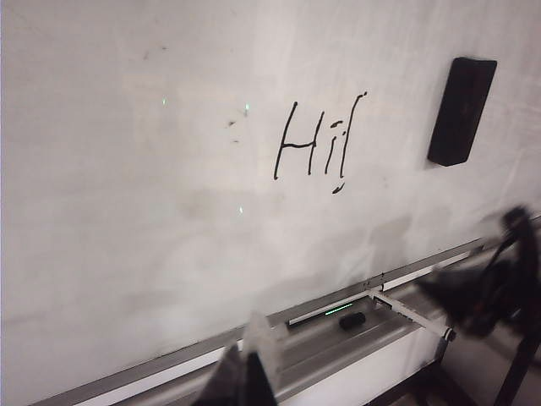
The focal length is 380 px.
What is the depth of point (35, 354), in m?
0.298
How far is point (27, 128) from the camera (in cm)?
23.2
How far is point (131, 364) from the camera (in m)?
0.358
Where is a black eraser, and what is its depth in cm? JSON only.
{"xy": [461, 111], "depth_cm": 45.7}
